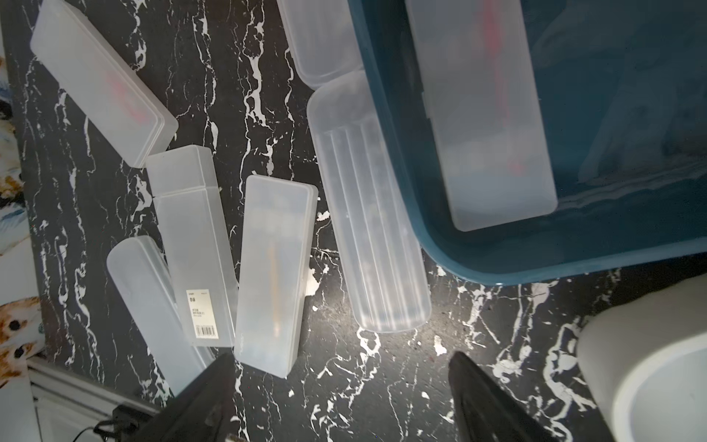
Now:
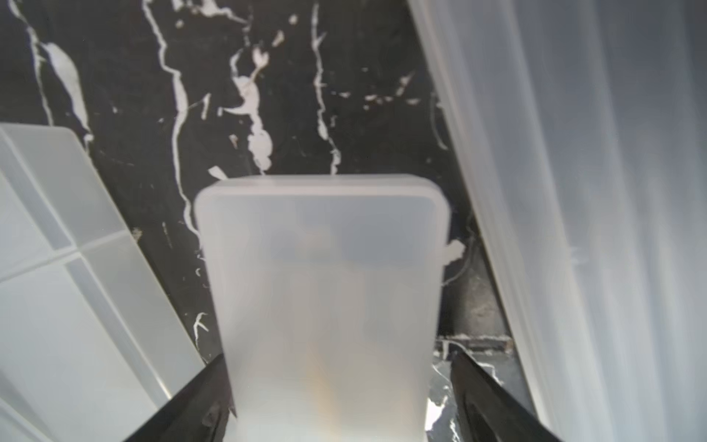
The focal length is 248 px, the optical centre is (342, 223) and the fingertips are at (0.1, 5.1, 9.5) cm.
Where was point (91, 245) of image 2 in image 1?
[208, 188]
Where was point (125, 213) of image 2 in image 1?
[218, 181]
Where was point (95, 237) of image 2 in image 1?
[210, 185]
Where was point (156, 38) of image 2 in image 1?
[246, 128]
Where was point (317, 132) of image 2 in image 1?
[288, 166]
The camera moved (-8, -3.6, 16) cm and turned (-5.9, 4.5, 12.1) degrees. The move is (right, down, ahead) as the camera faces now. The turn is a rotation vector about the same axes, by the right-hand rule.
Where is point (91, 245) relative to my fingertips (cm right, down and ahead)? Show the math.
Match in image 1: (208, 188)
Lens distortion: small
With the camera's turn undone = (208, 188) rotated by (5.9, -4.5, -12.1) degrees = (172, 192)
Disparity in x = 172 - 91 = 81 px
Pixels from centre = 172 - 342 = -170 px
Depth = (focal length * move right - pixels from centre * move ahead) / disparity = (248 * (-8) - (-170) * 16) / 81 = (-1984 - (-2720)) / 81 = 736 / 81 = 9.1 cm
Right of the camera = (x - centre x) * depth / focal length = (91 - 342) * 9.1 / 248 = -9.2 cm
Down from the camera = (y - centre y) * depth / focal length = (245 - 223) * 9.1 / 248 = 0.8 cm
From the fingertips = (right, down, depth) - fingertips = (-9.2, 0.8, 9.1) - (0.1, 5.1, 9.5) = (-9.3, -4.3, -0.4) cm
If I closed now, would that point be between the fingertips? no
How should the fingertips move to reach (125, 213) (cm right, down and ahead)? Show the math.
Match in image 1: (218, 181)
Lens distortion: small
With the camera's turn undone = (218, 181) rotated by (5.9, -4.5, -12.1) degrees = (181, 183)
Disparity in x = 181 - 125 = 56 px
Pixels from centre = 181 - 342 = -161 px
Depth = (focal length * move right - pixels from centre * move ahead) / disparity = (248 * (-8) - (-161) * 16) / 56 = (-1984 - (-2576)) / 56 = 592 / 56 = 10.6 cm
Right of the camera = (x - centre x) * depth / focal length = (125 - 342) * 10.6 / 248 = -9.3 cm
Down from the camera = (y - centre y) * depth / focal length = (213 - 223) * 10.6 / 248 = -0.4 cm
From the fingertips = (right, down, depth) - fingertips = (-9.3, -0.4, 10.6) - (0.1, 5.1, 9.5) = (-9.4, -5.5, 1.1) cm
If I closed now, would that point be between the fingertips? no
